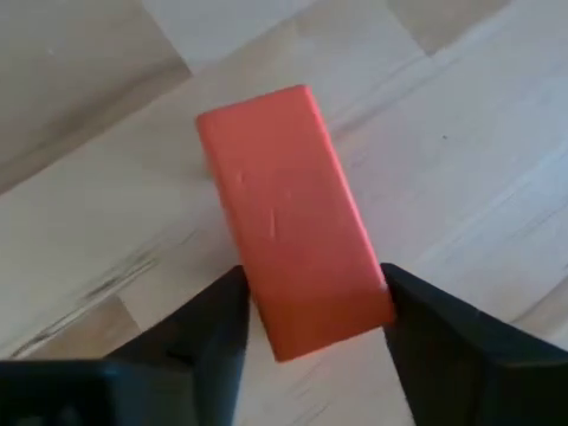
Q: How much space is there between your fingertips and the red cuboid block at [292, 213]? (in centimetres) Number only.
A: 2.7
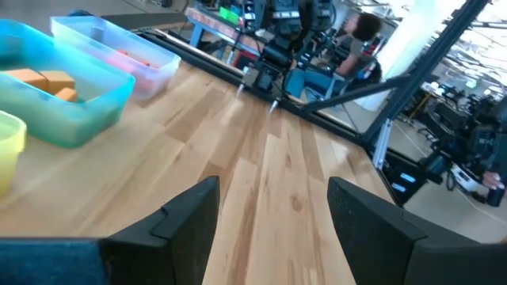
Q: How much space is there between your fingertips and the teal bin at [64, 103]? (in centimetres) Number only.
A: 25.5
